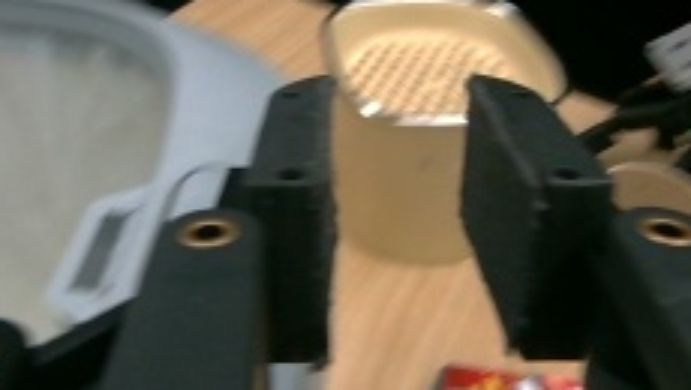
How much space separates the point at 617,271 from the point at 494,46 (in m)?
0.40

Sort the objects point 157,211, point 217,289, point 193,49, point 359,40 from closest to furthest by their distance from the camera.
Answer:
point 217,289 < point 157,211 < point 193,49 < point 359,40

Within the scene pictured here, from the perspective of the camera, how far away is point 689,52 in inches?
17.19

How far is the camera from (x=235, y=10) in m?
0.68

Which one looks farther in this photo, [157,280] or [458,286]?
[458,286]

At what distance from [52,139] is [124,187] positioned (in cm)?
2.8

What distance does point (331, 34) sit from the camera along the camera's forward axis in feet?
1.39

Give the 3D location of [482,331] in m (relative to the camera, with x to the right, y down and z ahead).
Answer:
(0.086, 0.086, 0.417)

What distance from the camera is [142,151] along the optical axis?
0.21 metres

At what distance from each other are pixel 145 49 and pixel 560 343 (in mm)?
143

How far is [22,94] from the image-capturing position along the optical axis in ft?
0.68

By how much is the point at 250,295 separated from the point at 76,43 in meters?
0.16

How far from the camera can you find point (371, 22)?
0.45 metres

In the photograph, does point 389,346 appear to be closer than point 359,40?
Yes

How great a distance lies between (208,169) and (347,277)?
30.9 centimetres

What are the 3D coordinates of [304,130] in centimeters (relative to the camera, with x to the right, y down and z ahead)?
(-0.6, -0.9, 9.2)

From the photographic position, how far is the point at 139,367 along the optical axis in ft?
0.19

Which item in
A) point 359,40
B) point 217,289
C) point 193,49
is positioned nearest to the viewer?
point 217,289

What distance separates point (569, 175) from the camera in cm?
8.0

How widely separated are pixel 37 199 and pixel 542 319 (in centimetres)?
20.1

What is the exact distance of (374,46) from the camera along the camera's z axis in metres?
0.45

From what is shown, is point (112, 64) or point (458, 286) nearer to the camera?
point (112, 64)

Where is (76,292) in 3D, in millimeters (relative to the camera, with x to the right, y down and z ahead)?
(-46, 17, 114)
